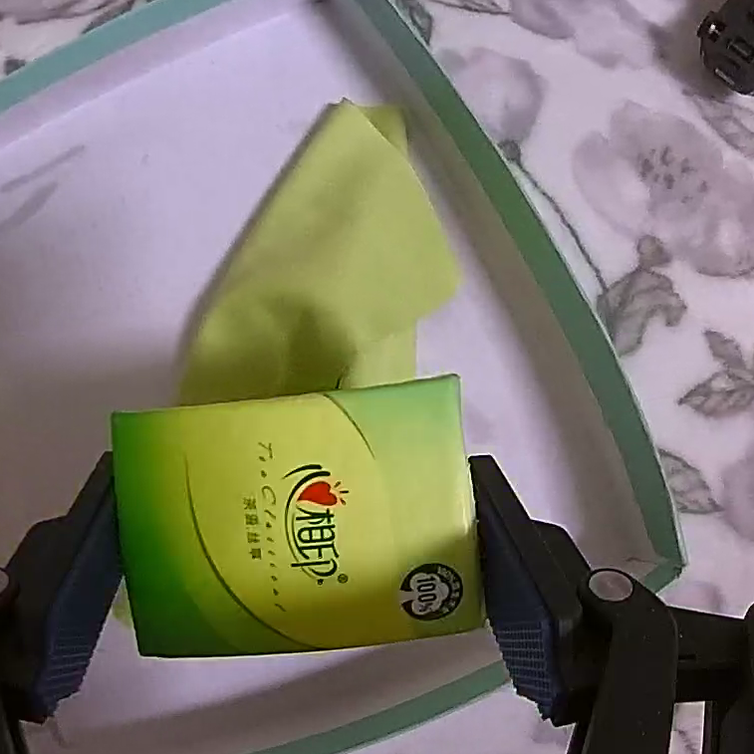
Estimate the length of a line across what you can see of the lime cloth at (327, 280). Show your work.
Actual size ≈ 5.9 cm
Opposite edges: (243, 229), (416, 335)
Size in pixels = √((416 − 243)² + (335 − 229)²) = 203 px
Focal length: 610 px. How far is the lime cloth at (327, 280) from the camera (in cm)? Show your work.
Depth = focal length × actual size ÷ size in pixels = 610 × 5.9 ÷ 203 = 17.7 cm
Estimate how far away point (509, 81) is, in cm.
19.7
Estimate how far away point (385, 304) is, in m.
0.159
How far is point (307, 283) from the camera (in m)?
0.161
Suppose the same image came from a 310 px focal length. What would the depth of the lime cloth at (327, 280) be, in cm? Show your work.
Depth = focal length × actual size ÷ size in pixels = 310 × 5.9 ÷ 203 = 9.0 cm
